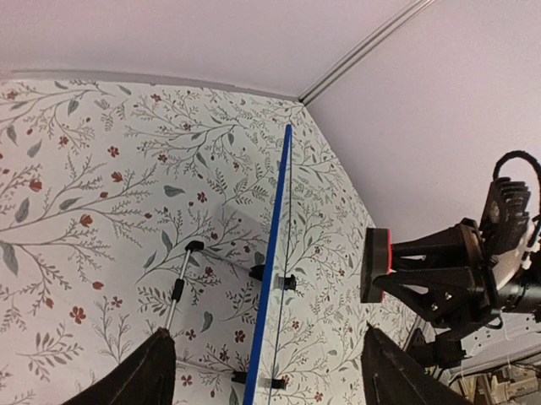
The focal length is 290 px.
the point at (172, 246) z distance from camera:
13.4 inches.
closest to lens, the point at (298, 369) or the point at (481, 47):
The point at (298, 369).
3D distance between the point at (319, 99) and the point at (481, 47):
20.3 inches.
